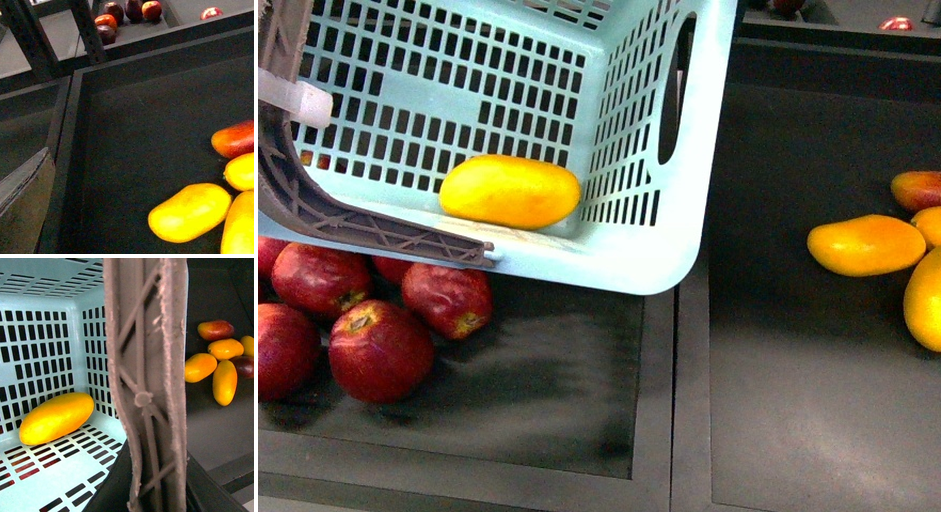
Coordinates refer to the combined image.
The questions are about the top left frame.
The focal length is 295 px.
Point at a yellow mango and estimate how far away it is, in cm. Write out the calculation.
Position in the image: (190, 213)
Endpoints: (157, 236), (225, 190)
Apparent size = √((225 − 157)² + (236 − 190)²) = 82 px
Physical size ≈ 11.9 cm
Depth = focal length × physical size / apparent size = 295 × 11.9 / 82 = 42.8 cm
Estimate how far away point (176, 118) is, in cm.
65.5
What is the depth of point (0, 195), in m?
0.07
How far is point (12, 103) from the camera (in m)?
0.82
